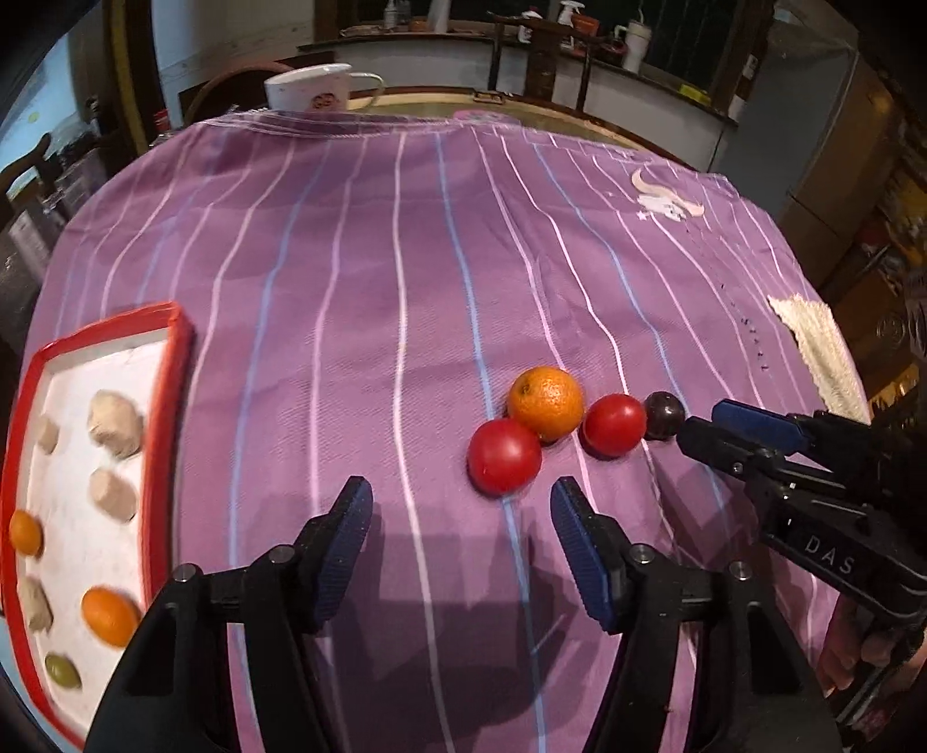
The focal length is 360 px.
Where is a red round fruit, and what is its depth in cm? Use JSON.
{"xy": [503, 453], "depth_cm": 14.2}
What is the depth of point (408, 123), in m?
0.345
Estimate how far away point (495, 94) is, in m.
0.574
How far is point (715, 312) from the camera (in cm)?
23.3
